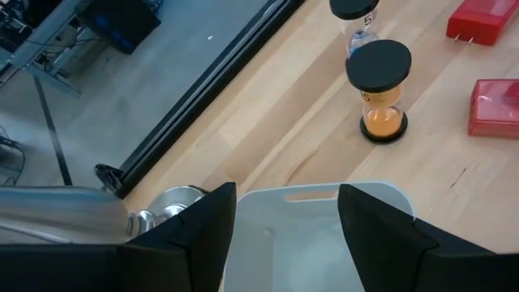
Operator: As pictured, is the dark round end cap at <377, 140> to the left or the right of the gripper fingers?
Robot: right
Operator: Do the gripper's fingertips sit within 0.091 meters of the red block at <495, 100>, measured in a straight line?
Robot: No.
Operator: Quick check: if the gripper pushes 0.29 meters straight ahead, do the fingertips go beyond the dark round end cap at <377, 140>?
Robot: Yes.
